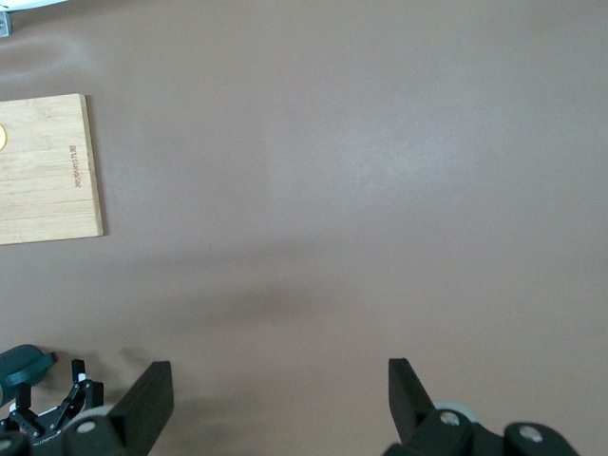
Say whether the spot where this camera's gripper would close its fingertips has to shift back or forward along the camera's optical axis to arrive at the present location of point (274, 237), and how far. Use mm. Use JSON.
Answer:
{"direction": "forward", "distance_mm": 449}

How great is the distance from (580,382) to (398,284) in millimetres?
342

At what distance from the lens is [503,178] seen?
57.8 cm

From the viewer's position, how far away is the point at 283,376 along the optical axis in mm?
637

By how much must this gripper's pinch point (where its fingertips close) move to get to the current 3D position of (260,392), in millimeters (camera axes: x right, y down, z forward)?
(-69, 227, 479)

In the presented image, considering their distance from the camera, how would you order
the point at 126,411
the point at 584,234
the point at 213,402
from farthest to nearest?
the point at 213,402
the point at 584,234
the point at 126,411

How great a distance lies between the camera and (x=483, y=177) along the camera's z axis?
58.0 centimetres

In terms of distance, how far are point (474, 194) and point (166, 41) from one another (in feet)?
1.82

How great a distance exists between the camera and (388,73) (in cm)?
57.3

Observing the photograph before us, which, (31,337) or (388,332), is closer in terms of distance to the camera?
(388,332)

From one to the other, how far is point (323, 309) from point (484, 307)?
0.26 meters

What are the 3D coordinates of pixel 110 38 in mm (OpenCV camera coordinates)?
(-320, -313, 596)

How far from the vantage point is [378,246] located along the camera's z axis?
0.60 metres

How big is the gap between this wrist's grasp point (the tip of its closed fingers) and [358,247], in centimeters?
45.3

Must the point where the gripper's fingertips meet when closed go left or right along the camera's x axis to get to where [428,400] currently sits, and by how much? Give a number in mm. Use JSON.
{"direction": "right", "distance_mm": 49}

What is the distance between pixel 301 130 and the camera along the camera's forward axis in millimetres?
592

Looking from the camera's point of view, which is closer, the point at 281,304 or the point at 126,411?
the point at 126,411

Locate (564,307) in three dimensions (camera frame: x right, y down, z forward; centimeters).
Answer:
(42.0, 12.7, 59.2)

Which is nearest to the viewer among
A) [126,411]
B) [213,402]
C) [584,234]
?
[126,411]

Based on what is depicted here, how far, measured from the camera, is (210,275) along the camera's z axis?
24.68 inches

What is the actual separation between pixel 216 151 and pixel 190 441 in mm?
519

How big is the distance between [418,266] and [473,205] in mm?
130

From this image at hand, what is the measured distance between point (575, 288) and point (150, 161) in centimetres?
72.6

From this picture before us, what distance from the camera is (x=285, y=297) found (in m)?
0.62

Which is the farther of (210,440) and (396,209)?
(210,440)

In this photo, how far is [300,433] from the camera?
2.118ft

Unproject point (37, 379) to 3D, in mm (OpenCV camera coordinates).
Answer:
(-455, 254, 617)
